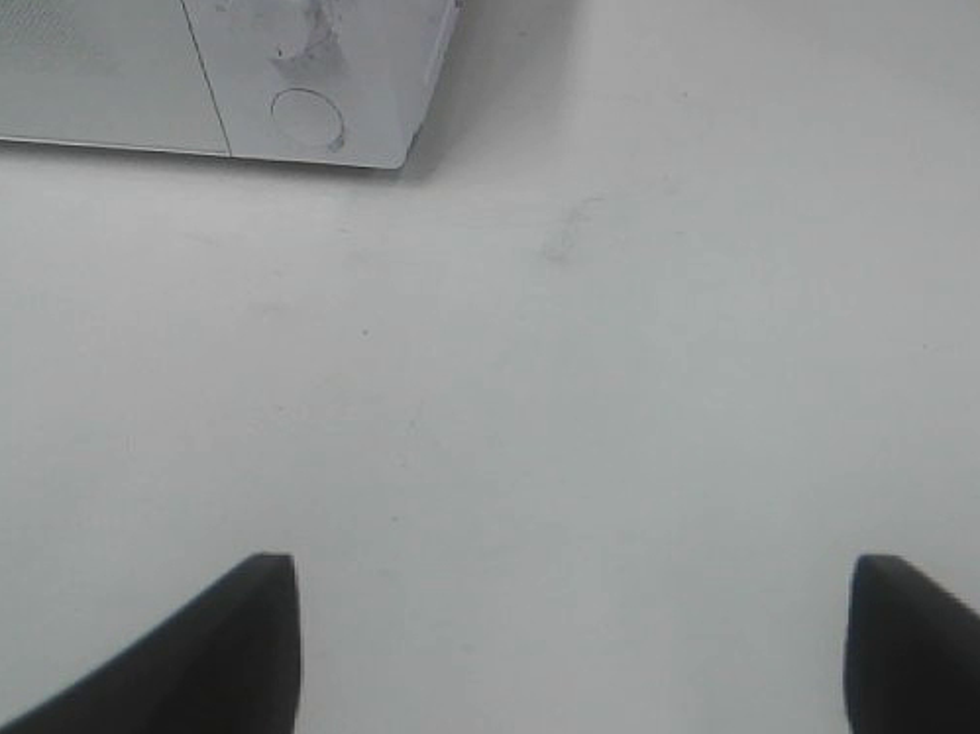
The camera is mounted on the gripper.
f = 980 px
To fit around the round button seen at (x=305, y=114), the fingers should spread 1.4 in.
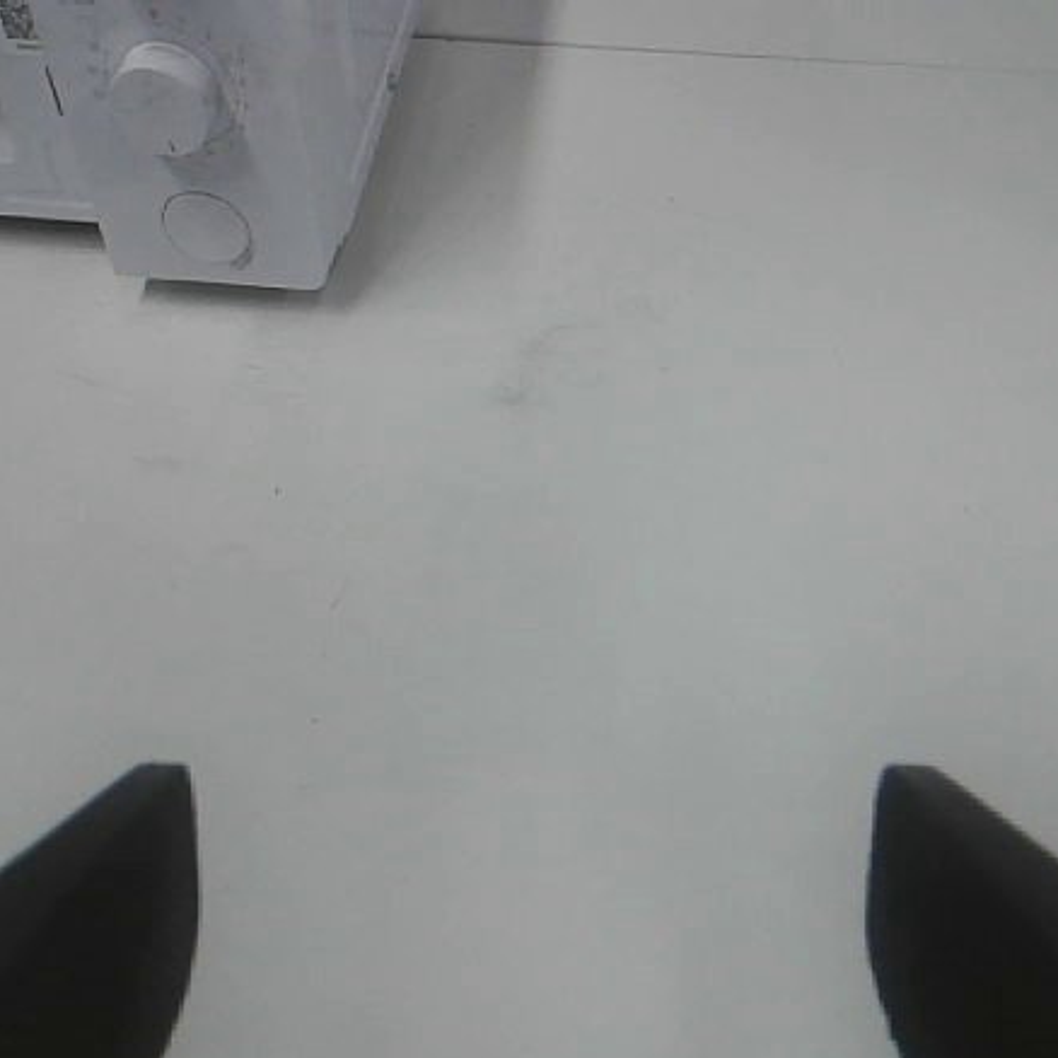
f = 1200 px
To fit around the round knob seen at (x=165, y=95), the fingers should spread 1.6 in.
